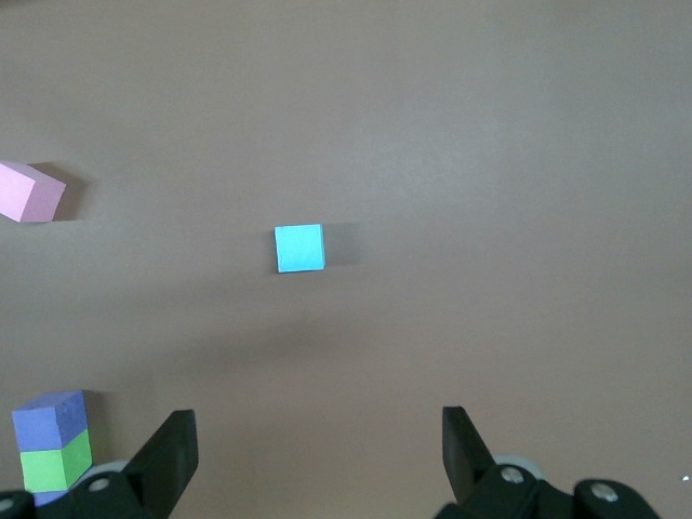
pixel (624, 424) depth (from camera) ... 629 mm
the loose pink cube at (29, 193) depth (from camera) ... 541 mm
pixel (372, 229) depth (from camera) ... 601 mm
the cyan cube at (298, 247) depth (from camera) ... 543 mm
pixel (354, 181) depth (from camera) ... 594 mm
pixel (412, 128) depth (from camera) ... 585 mm
